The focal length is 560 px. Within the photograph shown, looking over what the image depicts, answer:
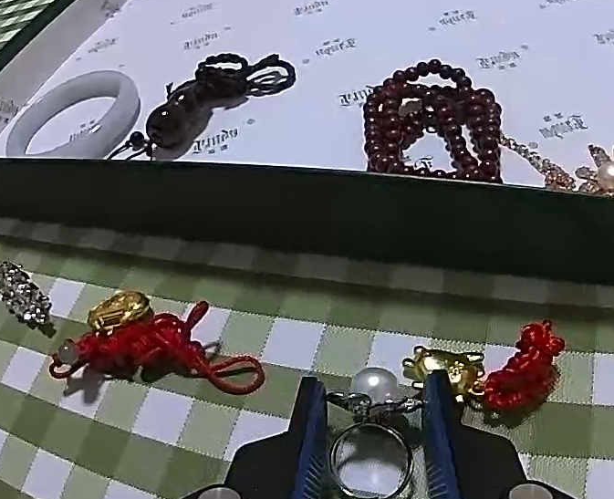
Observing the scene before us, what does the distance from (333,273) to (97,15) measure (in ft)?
0.852

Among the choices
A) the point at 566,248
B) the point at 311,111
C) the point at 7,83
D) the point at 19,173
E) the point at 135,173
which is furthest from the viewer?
the point at 7,83

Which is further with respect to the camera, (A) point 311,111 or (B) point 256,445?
(A) point 311,111

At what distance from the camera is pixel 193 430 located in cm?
13.8

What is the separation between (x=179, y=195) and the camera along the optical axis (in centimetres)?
16.0

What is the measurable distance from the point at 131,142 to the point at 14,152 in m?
0.065

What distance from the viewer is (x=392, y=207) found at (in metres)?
0.137

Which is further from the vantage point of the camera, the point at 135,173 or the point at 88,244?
the point at 88,244

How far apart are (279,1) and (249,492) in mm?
262

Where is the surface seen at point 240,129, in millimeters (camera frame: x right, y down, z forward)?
(-26, -46, 212)

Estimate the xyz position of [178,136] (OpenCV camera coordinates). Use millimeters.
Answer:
(-50, -43, 208)

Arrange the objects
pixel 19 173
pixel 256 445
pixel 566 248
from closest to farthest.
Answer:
1. pixel 256 445
2. pixel 566 248
3. pixel 19 173

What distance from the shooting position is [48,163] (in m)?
0.167

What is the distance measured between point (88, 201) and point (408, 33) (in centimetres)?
15.3

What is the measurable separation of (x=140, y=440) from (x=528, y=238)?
0.113 metres

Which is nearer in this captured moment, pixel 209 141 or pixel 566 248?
pixel 566 248

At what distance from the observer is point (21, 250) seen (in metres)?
0.199

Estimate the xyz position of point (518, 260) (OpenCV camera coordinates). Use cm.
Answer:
(5.6, 0.3, 14.0)

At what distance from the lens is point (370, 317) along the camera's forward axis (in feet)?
0.489

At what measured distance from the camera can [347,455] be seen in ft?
0.411

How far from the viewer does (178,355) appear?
0.478ft

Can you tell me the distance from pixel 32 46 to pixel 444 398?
11.24 inches

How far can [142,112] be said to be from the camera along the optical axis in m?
0.238
